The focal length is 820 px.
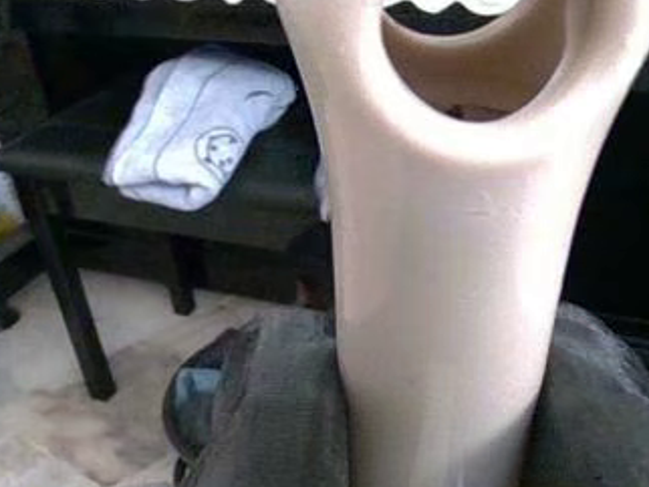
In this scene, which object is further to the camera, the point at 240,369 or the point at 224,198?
the point at 224,198

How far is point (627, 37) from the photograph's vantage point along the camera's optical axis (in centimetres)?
6.1

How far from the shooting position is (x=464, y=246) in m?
0.066

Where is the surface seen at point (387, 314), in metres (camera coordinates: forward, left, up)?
(0.072, -0.006, -0.006)

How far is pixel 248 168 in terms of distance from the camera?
978mm

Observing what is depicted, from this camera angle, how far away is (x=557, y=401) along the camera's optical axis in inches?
3.05

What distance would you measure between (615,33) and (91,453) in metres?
1.277

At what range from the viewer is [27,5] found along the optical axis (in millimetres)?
1035

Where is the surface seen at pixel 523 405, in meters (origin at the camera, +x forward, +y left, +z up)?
(0.078, -0.019, -0.016)

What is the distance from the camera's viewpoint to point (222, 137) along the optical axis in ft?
3.166

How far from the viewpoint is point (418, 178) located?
63 millimetres

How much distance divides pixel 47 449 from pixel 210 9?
0.718 meters

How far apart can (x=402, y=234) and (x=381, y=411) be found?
21mm

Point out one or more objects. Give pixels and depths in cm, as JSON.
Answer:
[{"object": "beige broom handle", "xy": [454, 198], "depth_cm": 6.3}]

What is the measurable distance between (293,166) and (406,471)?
897 millimetres

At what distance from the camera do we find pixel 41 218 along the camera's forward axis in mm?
1163

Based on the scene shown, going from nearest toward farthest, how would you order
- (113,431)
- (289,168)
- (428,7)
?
(428,7) < (289,168) < (113,431)

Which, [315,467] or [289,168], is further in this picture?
[289,168]
